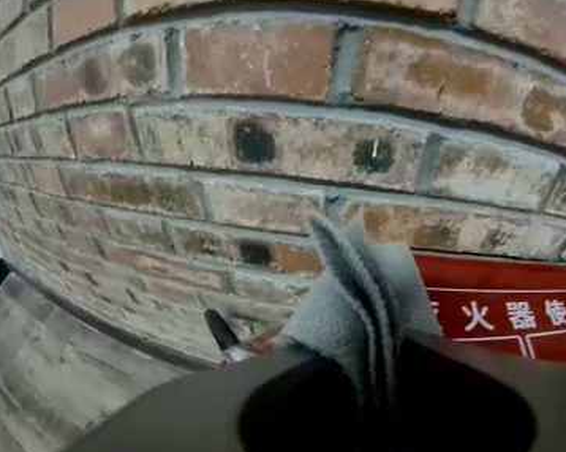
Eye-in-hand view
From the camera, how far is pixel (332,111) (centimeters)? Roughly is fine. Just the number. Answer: 14
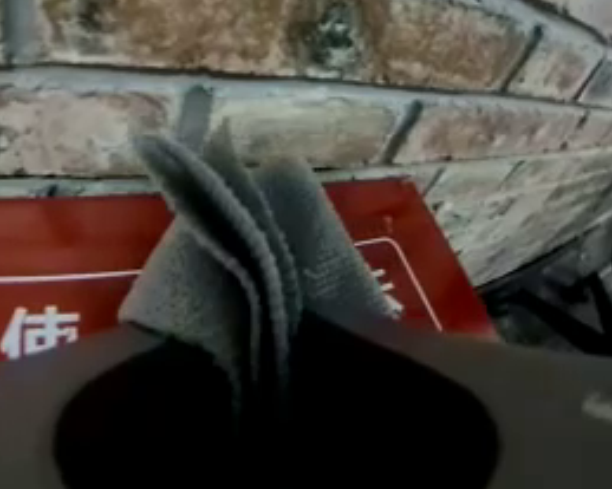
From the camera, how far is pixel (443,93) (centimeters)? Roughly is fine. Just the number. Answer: 18
